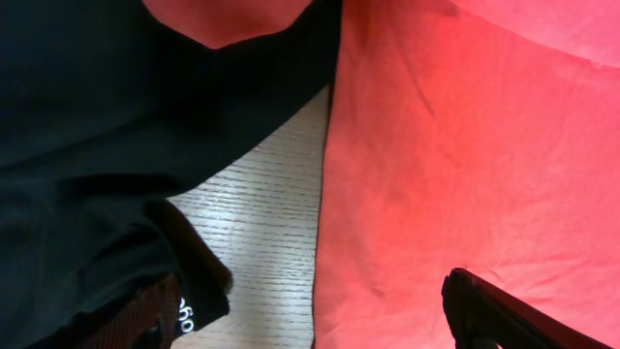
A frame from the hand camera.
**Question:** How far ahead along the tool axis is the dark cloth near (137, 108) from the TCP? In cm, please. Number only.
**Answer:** 6.8

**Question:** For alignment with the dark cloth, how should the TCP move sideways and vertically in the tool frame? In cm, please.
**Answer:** left 7.8; up 3.7

